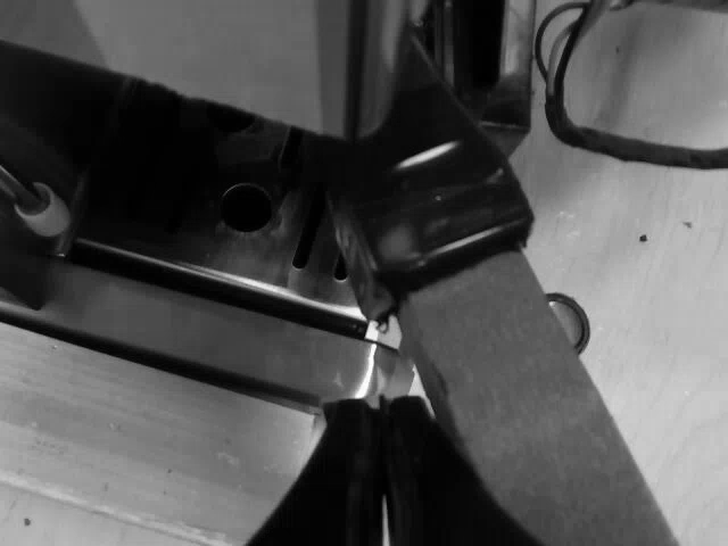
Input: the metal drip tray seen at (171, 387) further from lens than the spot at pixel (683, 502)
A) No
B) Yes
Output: A
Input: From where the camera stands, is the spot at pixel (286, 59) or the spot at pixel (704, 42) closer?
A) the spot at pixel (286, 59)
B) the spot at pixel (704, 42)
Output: A
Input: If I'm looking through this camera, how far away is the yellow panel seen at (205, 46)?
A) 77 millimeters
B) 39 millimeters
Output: A
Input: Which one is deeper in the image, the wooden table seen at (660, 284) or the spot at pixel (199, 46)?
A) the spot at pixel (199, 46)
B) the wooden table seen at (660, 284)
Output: B
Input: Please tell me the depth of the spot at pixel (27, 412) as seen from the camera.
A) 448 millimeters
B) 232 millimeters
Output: B
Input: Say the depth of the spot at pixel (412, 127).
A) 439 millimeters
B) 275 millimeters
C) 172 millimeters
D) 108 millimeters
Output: D
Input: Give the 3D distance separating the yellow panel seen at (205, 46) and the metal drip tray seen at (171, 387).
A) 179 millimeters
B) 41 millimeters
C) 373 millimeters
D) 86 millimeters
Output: A
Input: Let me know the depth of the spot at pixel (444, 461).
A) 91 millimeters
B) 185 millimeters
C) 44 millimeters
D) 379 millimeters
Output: A
